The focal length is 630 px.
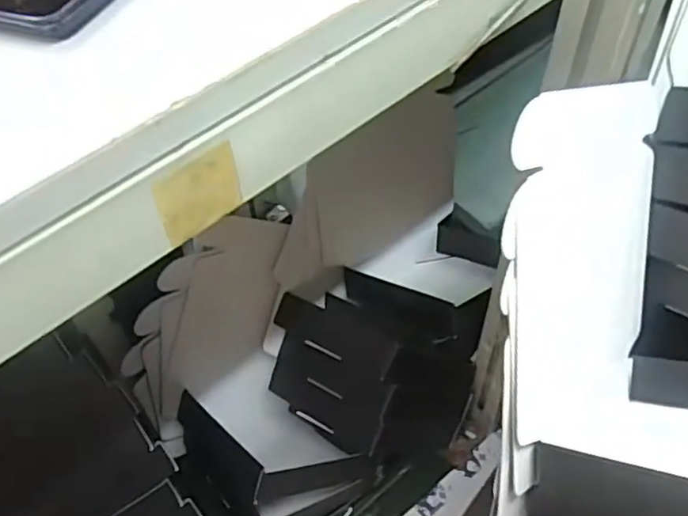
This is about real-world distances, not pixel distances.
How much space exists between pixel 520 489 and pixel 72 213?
0.281 meters

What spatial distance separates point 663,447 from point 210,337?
16.47 inches

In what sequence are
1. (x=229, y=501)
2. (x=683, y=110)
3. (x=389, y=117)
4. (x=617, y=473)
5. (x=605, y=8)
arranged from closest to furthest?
(x=617, y=473), (x=605, y=8), (x=683, y=110), (x=229, y=501), (x=389, y=117)

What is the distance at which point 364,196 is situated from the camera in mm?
723

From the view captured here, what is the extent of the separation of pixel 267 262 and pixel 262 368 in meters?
0.126

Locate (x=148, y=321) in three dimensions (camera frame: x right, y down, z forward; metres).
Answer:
(-0.189, 0.063, 0.590)

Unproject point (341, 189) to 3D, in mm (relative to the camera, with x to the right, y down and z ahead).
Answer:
(-5, -69, 703)

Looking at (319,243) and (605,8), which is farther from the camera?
(319,243)

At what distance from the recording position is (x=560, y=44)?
0.405m

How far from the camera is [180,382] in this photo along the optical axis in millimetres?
643

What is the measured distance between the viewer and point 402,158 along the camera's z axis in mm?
736

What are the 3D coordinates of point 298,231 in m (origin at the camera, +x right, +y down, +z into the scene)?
(-0.049, -0.023, 0.653)

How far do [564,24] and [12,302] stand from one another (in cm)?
33.8

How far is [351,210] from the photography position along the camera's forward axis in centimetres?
71.5

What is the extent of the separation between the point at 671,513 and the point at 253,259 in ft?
1.411

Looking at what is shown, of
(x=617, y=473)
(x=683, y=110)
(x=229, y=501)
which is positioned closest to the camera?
(x=617, y=473)

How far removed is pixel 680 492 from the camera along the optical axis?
12.30 inches

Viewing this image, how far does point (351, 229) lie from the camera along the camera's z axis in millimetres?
719

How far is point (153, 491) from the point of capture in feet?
1.747

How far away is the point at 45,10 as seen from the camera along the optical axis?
0.265m

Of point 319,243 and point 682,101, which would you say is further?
point 319,243

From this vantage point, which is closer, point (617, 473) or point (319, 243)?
point (617, 473)

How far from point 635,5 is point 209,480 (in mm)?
541
